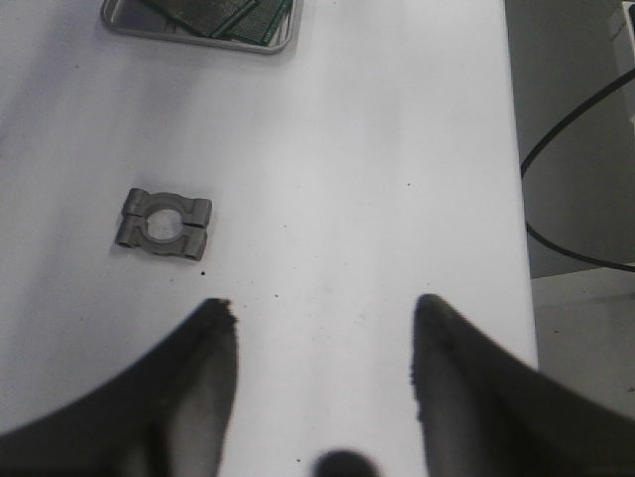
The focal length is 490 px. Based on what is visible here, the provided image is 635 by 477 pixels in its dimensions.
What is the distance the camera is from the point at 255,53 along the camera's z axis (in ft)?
1.254

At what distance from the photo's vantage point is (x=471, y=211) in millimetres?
341

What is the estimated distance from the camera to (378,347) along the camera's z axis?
297 millimetres

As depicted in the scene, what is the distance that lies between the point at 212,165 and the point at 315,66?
0.387 feet

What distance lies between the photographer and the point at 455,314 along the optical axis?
10.7 centimetres

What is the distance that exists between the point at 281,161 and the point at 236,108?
0.055 m

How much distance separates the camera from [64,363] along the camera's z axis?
0.911 feet

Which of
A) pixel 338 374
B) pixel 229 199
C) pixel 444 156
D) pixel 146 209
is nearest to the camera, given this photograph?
pixel 338 374

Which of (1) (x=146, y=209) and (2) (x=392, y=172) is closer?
(1) (x=146, y=209)

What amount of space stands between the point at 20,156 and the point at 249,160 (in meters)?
0.152

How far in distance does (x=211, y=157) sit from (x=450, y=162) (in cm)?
17.2

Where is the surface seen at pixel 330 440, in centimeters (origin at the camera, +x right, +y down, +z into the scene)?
(0.7, 12.5, 27.3)

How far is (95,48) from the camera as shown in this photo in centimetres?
37.2

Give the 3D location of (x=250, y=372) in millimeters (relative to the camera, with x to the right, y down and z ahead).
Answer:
(-40, 91, 285)

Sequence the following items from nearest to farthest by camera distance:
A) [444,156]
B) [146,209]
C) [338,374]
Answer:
1. [338,374]
2. [146,209]
3. [444,156]

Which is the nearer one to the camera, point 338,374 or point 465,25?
point 338,374

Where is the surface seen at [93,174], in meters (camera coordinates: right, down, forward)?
(-0.150, -0.028, 0.328)

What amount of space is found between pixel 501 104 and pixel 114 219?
29.6 centimetres

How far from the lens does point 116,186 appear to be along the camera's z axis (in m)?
0.326

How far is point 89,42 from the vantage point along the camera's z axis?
0.374 m

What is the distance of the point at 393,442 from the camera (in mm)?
276

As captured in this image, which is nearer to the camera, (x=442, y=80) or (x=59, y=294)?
(x=59, y=294)

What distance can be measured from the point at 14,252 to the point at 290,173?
0.589ft
